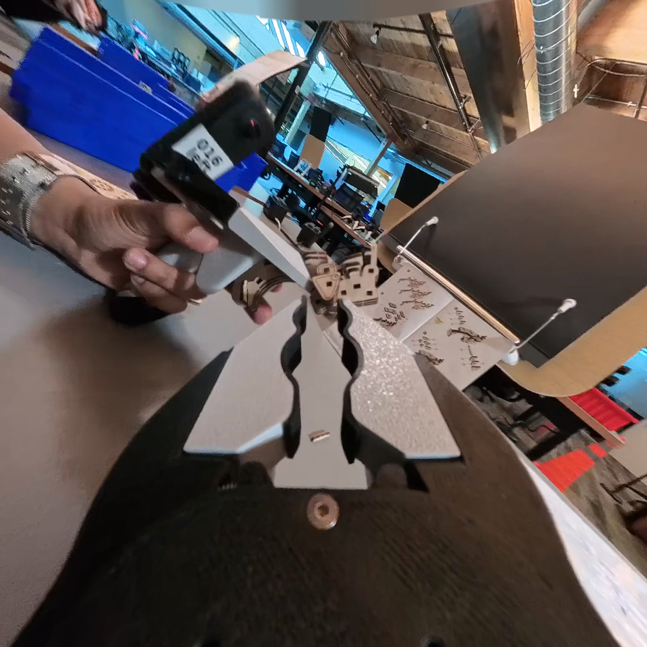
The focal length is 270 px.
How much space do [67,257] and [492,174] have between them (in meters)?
0.555

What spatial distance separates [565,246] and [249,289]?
40.4 centimetres

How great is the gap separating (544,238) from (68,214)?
50.4 cm

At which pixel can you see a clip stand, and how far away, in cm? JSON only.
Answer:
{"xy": [525, 245], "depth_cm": 36.5}

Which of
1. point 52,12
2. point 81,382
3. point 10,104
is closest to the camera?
point 81,382

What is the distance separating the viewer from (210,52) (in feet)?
16.402

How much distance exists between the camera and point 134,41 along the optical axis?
4.299m

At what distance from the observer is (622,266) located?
317 millimetres

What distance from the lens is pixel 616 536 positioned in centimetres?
240.5

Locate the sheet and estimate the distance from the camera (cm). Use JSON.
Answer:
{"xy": [437, 325], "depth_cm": 34.7}

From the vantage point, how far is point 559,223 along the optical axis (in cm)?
36.4

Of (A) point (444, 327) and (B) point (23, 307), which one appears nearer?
(B) point (23, 307)

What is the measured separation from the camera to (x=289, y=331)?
105 mm

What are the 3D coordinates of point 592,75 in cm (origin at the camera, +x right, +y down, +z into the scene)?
(294.7, -271.5, 297.3)

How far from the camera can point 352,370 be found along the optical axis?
0.354ft

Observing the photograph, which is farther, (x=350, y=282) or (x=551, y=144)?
(x=551, y=144)

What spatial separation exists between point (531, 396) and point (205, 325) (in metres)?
1.754

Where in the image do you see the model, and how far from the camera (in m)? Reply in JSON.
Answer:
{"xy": [325, 285], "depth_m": 0.159}

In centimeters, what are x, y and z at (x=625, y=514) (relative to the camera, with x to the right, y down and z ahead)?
(327.0, 206.6, 293.8)

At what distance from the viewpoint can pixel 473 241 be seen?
39.3cm
